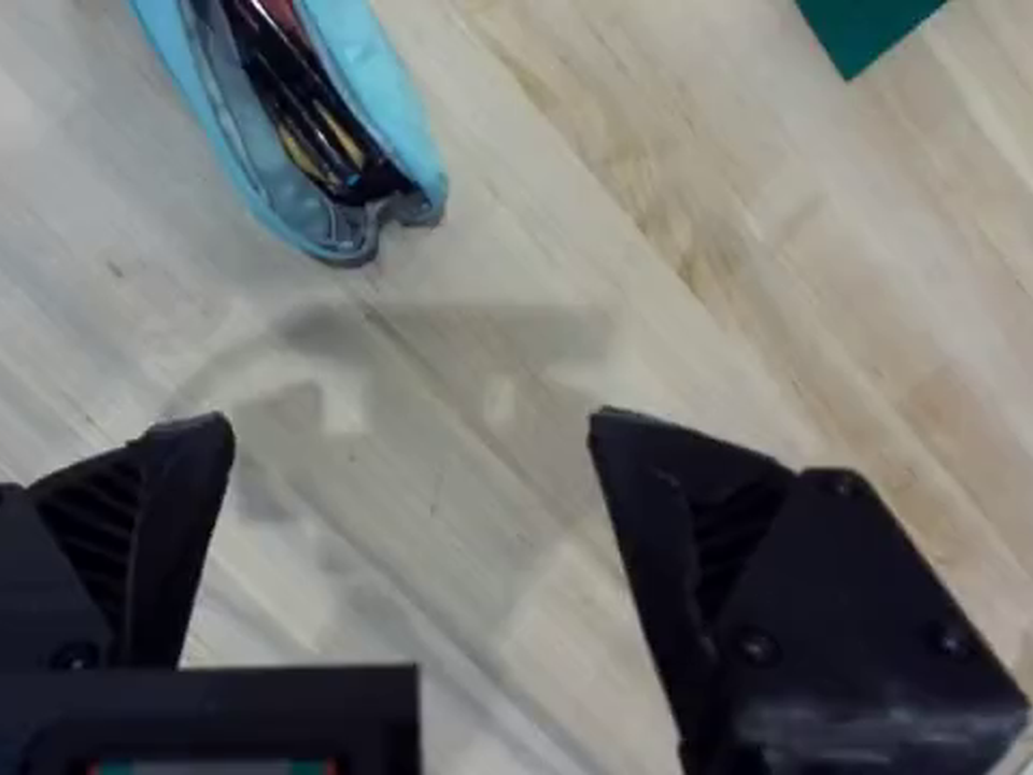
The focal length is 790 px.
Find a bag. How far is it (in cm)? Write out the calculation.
Pixel: (289, 72)
Edge pixels: (216, 150), (392, 50)
Apparent span = √((392 - 216)² + (150 - 50)²) = 202 px
Actual span ≈ 8.1 cm
Depth = focal length × actual span / apparent span = 790 × 8.1 / 202 = 31.7 cm
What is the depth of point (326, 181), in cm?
36.0
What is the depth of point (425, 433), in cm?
41.5
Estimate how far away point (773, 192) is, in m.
0.42
